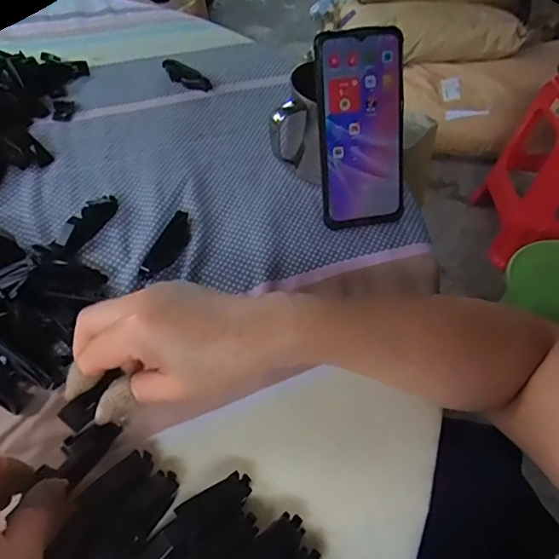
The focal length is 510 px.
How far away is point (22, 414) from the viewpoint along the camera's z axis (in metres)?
0.326

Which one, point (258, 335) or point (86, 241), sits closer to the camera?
point (258, 335)

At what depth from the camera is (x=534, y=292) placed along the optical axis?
1322 mm

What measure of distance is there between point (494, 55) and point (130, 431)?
2451 mm

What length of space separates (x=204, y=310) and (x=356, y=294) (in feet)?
0.538

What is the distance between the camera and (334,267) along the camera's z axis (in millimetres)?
436

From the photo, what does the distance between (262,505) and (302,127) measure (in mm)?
344

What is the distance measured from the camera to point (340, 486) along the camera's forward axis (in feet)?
1.029

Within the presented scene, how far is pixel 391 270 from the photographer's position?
1.410 feet

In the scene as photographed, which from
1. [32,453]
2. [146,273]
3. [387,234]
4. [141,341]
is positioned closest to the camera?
[141,341]

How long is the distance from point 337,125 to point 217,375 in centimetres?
26.2

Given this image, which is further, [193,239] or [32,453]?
[193,239]

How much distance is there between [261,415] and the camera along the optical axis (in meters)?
0.325

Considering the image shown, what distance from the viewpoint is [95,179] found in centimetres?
49.7

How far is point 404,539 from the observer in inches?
11.69

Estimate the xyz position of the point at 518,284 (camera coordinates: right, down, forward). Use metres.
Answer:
(0.617, 0.012, 1.309)

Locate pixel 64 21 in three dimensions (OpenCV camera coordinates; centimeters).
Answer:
(-31.6, -37.8, 74.4)

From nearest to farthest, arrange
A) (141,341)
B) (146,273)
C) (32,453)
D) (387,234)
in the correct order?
(141,341) < (32,453) < (146,273) < (387,234)

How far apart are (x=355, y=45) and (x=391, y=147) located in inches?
3.61

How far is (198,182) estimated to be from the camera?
0.494m

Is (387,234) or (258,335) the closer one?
(258,335)

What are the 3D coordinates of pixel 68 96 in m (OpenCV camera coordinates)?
(-0.251, -0.217, 0.603)

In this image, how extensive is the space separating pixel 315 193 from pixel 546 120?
1.393 meters
